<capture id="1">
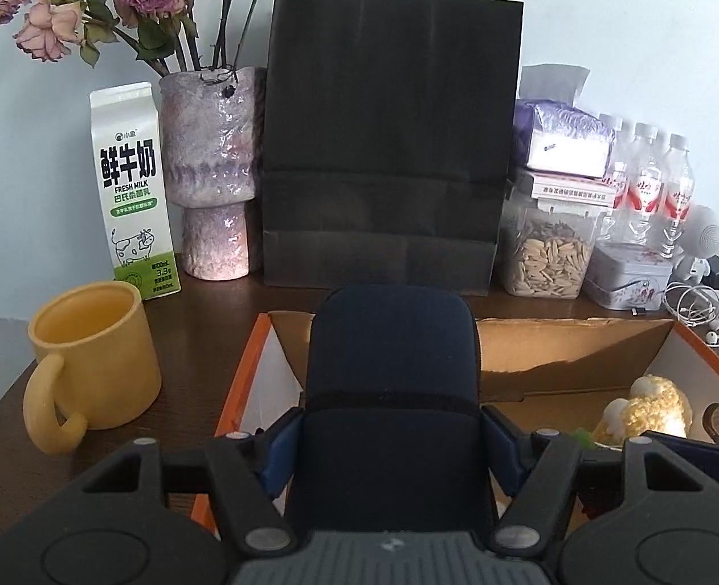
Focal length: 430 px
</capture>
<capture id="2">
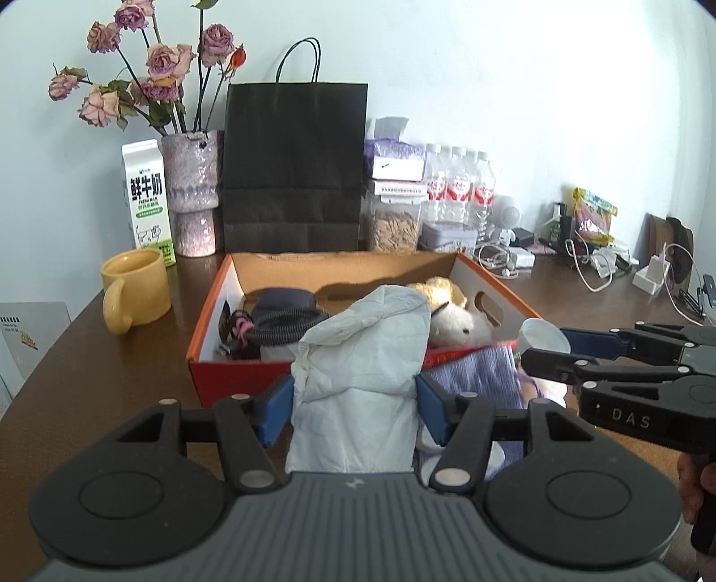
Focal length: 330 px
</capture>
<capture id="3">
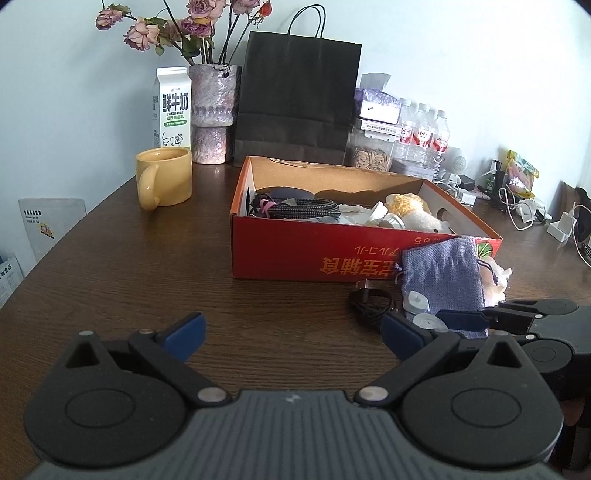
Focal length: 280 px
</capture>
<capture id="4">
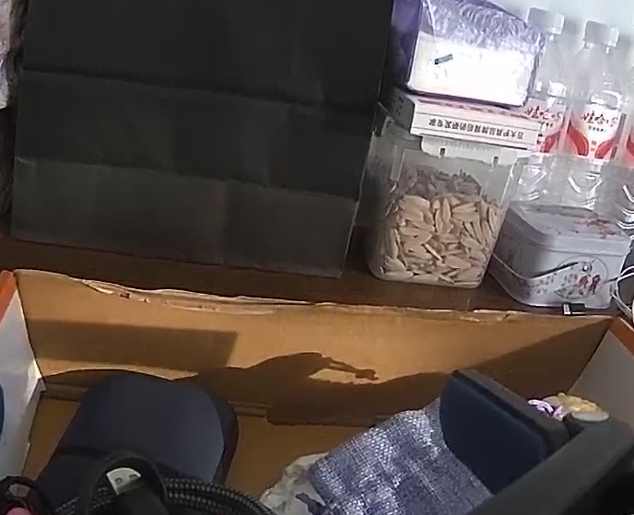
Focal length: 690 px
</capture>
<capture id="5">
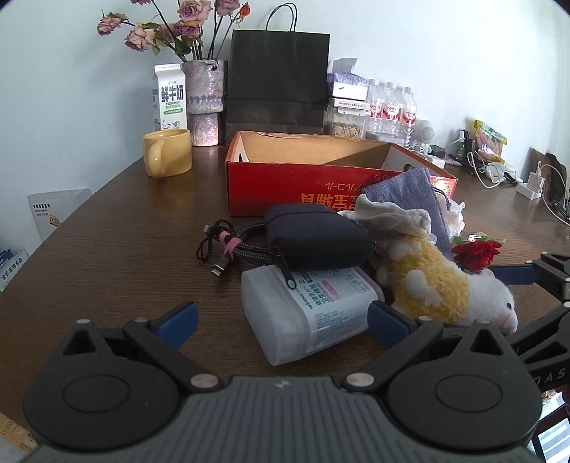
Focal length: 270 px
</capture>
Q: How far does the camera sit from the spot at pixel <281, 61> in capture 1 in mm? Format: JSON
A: {"value_mm": 384}
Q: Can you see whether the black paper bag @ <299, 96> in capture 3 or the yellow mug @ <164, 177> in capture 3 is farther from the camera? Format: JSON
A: {"value": "black paper bag"}
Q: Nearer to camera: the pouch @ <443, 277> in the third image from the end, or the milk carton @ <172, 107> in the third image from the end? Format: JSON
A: {"value": "pouch"}
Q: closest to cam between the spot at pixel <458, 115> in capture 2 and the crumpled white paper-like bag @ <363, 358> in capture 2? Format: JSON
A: {"value": "crumpled white paper-like bag @ <363, 358> in capture 2"}
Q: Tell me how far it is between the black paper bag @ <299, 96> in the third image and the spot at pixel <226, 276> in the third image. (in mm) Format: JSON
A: {"value_mm": 463}
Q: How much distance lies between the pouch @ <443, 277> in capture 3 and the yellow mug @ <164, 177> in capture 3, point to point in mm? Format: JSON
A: {"value_mm": 400}
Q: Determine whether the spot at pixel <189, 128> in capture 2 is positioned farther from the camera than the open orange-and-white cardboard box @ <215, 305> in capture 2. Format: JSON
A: {"value": true}
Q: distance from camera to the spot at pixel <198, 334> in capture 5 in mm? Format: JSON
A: {"value_mm": 182}
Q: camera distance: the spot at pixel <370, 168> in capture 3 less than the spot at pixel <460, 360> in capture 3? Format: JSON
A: {"value": false}
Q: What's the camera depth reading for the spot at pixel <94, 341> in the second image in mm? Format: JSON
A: {"value_mm": 338}
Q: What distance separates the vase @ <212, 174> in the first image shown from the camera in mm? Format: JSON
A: {"value_mm": 421}
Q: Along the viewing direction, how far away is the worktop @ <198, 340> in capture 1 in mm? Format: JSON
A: {"value_mm": 379}
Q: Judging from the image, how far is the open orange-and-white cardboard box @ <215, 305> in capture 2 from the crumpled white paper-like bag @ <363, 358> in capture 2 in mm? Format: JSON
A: {"value_mm": 218}
